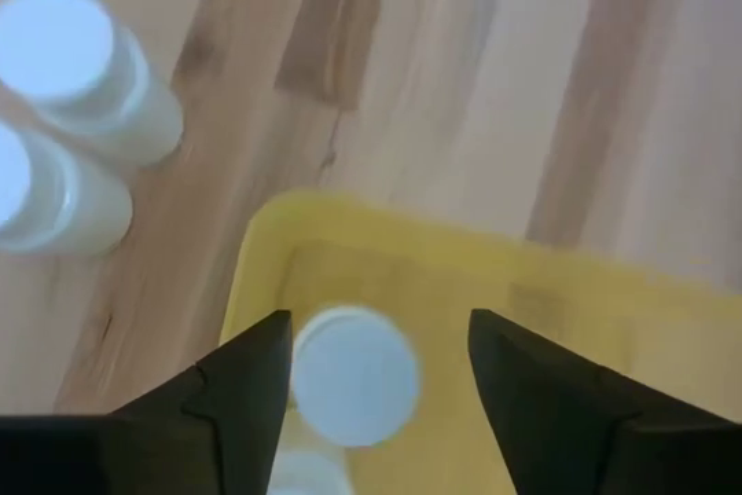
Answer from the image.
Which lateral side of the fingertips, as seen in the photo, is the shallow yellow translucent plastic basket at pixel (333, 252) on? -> left
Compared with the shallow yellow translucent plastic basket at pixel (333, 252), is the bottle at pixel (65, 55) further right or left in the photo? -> left
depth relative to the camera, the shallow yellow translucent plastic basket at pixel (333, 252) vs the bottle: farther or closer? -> farther
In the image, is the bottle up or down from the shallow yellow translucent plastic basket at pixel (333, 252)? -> up
